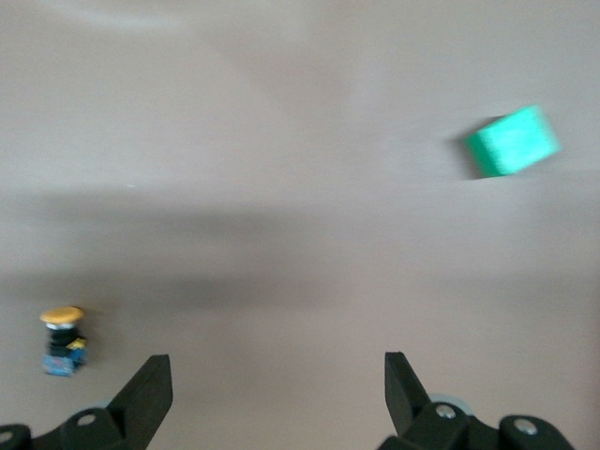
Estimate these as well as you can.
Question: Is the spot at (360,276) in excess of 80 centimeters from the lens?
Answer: nope

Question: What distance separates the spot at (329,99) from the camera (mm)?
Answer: 388 millimeters

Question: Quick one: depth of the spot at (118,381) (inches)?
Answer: 18 inches

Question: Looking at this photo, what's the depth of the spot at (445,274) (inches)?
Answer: 16 inches

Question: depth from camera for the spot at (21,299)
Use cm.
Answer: 45 centimeters

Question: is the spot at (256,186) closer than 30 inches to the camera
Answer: yep

